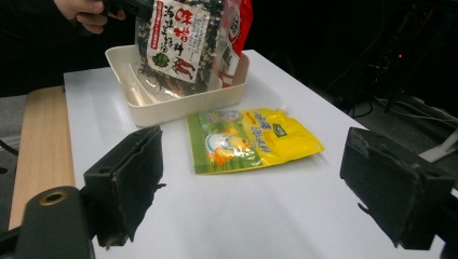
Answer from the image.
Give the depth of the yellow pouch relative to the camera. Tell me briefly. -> About 381 millimetres.
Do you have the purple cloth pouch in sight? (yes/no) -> No.
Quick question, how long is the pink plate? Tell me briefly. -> I can't answer that: there isn't a pink plate in the photo.
